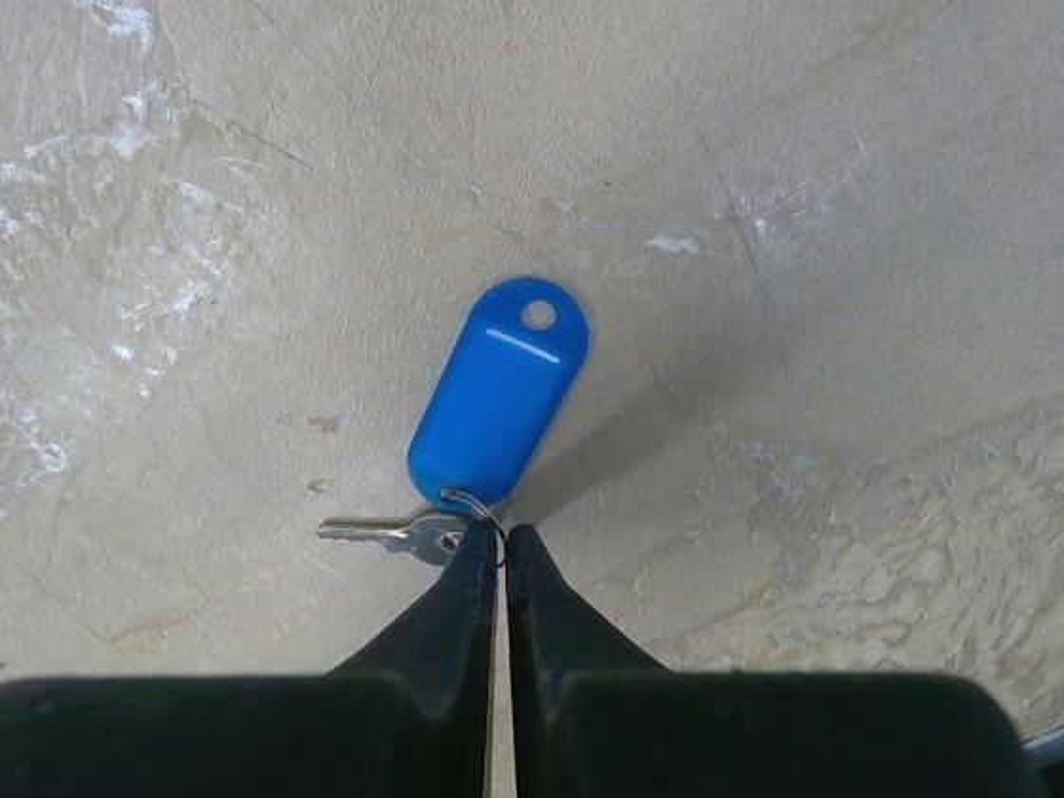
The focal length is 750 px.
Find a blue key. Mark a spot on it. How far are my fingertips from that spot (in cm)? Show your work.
Where the fingertips would meet: pixel (508, 545), depth ≈ 15.0 cm
Blue key: pixel (515, 360), depth ≈ 13.0 cm
Ahead = object depth − fingertip depth = 13.0 − 15.0 = -2.0 cm
Right of the fingertips ≈ 0.1 cm
Down from the fingertips ≈ -3.4 cm
Straight-line distance = √(ahead² + right² + down²) = √((-2.0)² + 0.1² + (-3.4)²) = 3.9 cm
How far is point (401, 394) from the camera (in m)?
0.138
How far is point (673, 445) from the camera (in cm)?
14.5
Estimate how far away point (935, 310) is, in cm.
13.1
